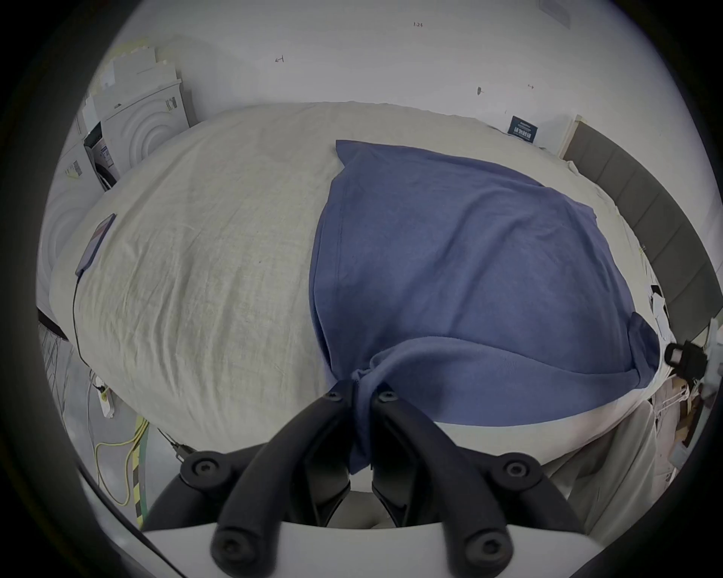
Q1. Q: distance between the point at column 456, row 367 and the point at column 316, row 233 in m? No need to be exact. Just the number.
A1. 0.17

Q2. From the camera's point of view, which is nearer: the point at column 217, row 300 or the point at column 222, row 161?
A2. point at column 217, row 300

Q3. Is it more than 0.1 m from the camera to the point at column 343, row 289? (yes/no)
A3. Yes

